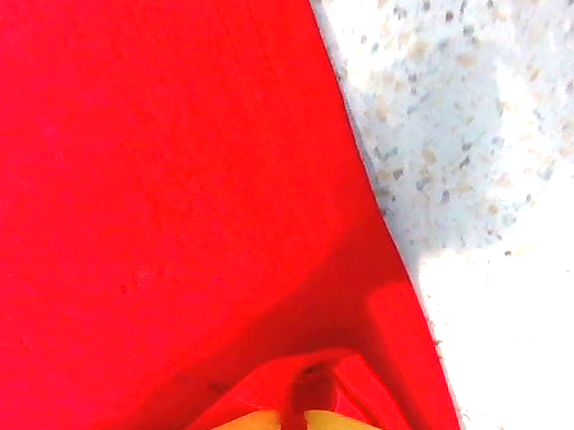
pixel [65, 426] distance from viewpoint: 146 millimeters.
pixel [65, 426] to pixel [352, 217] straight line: 108 millimeters.
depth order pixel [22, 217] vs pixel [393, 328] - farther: Pixel [22, 217].
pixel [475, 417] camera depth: 120 millimeters.
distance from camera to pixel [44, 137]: 130 millimeters.
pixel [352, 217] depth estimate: 114 millimeters.
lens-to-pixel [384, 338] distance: 116 millimeters.
